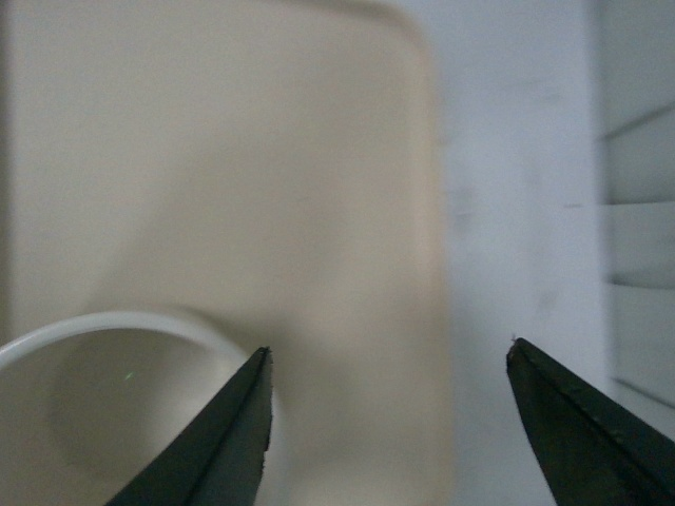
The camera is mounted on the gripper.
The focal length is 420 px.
> What depth would a depth sensor at the camera report for the point at (567, 247), in inches?
About 12.1 in
> What is the true 3D distance from the point at (459, 305) to the point at (399, 113), in inches?
About 5.0 in
> Find the distance between the point at (579, 348) and the camera. (in inches)
About 12.0 in
> What is the depth value of the point at (399, 113), in inches?
About 10.4 in
